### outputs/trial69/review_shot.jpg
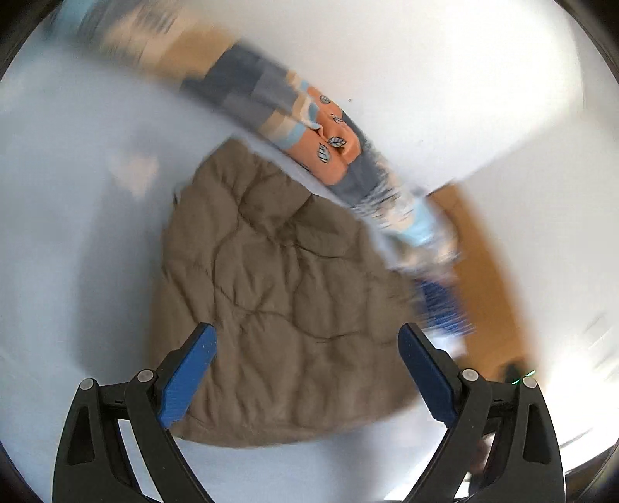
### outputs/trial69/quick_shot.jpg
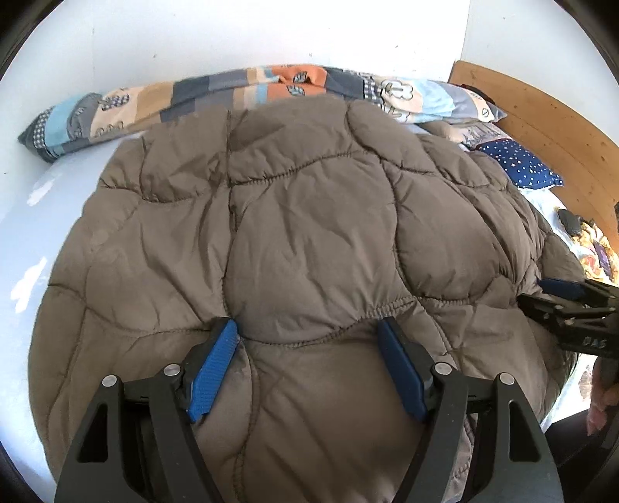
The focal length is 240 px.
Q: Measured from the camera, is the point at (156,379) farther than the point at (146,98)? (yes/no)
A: no
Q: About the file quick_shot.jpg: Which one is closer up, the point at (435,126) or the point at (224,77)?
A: the point at (224,77)
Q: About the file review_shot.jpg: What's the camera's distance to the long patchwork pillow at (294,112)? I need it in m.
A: 0.515 meters
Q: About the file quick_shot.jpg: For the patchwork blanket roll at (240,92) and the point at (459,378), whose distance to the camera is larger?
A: the patchwork blanket roll at (240,92)
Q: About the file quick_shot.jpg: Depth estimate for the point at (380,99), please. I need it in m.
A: 0.564 meters
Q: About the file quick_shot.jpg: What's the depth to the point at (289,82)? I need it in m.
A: 0.493 meters
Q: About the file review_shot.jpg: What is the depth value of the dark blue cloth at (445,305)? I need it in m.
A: 0.880 meters
